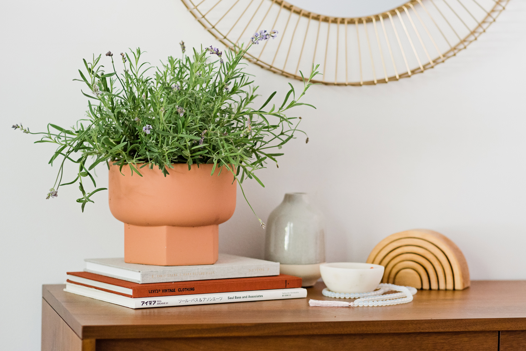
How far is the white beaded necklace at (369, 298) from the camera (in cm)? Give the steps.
Opposite edges: (309, 300), (416, 292)
Real size ≈ 18.3 cm
Size in the image = √((416 - 309)² + (300 - 292)²) = 107 px
Focal length ≈ 1250 px
Distance from the camera = focal length · real size / size in the image = 1250 · 18.3 / 107 = 213.8 cm
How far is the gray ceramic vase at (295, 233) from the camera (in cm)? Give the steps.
Opposite edges: (302, 192), (302, 286)
Real size ≈ 16.8 cm
Size in the image = 286 - 192 = 94 px
Distance from the camera = focal length · real size / size in the image = 1250 · 16.8 / 94 = 223.4 cm
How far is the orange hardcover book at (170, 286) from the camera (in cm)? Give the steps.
Opposite edges: (72, 282), (301, 285)
Real size ≈ 37.7 cm
Size in the image = √((301 - 72)² + (285 - 282)²) = 229 px
Distance from the camera = focal length · real size / size in the image = 1250 · 37.7 / 229 = 205.8 cm
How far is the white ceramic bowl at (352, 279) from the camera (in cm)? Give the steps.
Opposite edges: (320, 273), (383, 273)
Real size ≈ 10.8 cm
Size in the image = 383 - 320 = 63 px
Distance from the camera = focal length · real size / size in the image = 1250 · 10.8 / 63 = 214.3 cm
